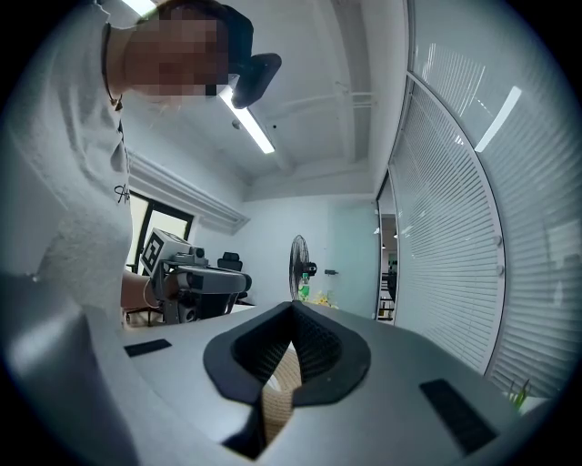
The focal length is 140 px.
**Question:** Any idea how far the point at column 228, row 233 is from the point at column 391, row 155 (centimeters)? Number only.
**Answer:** 345

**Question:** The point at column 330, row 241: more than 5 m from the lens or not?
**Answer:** No.

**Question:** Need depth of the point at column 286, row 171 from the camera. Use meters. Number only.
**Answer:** 3.03

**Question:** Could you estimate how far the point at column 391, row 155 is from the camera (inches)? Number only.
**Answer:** 50

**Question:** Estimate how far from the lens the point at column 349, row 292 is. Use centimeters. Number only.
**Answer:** 206

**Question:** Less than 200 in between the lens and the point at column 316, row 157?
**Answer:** Yes.

